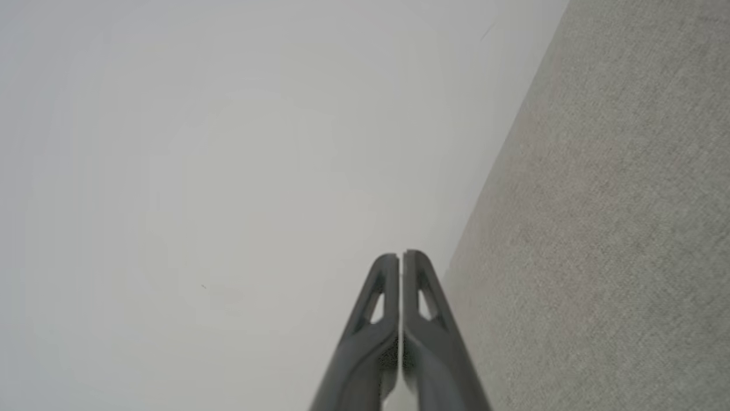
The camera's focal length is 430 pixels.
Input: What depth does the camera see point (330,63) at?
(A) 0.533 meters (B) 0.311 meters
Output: A
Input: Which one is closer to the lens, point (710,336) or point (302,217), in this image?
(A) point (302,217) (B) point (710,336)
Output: B
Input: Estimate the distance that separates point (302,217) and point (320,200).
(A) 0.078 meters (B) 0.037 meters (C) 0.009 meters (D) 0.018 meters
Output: B
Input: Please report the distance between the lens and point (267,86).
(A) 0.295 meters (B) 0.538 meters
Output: B
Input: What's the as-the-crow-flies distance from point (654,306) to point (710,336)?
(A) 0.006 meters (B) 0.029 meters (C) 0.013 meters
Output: B
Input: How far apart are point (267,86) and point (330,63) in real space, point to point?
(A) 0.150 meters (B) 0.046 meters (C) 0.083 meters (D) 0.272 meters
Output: C
